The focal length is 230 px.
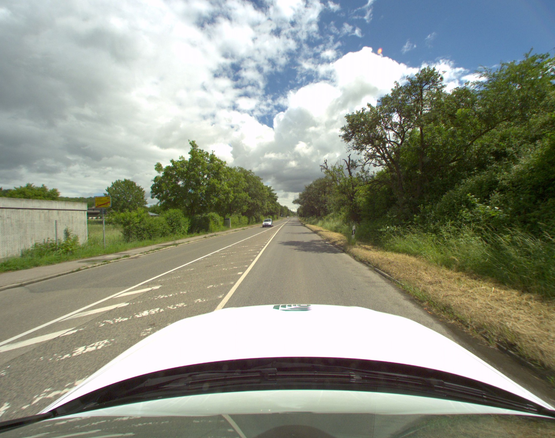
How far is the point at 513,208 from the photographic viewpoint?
6763mm

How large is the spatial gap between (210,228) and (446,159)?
26631 mm

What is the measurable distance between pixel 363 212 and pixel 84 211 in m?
21.0

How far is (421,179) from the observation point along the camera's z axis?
11.8 m

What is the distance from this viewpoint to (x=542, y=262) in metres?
4.21

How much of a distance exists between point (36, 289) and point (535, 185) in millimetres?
14262

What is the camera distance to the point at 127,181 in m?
70.9

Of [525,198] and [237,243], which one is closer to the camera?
[525,198]

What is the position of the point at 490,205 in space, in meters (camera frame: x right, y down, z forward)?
(7.31, -0.45, 7.55)

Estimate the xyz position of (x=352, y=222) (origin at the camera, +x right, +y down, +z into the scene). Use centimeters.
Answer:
(715, 34, 2170)

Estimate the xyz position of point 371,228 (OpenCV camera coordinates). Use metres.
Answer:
(5.72, 0.61, 13.78)

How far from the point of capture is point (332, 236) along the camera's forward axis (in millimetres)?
16008

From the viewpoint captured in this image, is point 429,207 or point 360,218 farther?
point 360,218

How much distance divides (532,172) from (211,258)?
1105 cm

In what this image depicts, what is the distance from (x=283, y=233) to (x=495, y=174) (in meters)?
16.5

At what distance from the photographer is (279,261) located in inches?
319

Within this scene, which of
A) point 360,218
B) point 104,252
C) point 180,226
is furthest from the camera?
point 180,226

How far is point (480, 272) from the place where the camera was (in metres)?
5.31

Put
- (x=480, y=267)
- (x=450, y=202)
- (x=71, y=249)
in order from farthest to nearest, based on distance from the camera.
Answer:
1. (x=71, y=249)
2. (x=450, y=202)
3. (x=480, y=267)

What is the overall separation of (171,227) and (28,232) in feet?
30.5

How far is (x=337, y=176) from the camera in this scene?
72.1 ft

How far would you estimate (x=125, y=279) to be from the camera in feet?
21.3

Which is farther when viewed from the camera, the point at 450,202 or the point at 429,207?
the point at 429,207
